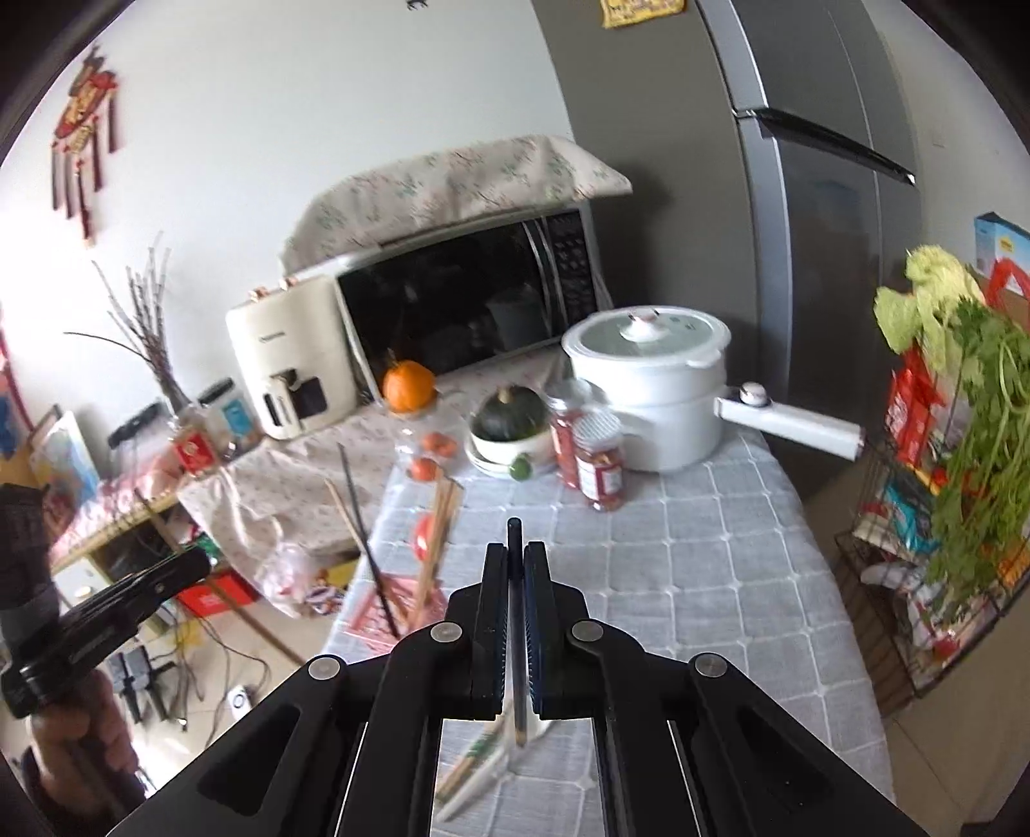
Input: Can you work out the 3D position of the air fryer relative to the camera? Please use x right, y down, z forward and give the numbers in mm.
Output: (-422, -148, 639)
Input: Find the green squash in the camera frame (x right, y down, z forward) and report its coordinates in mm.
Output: (-14, -42, 575)
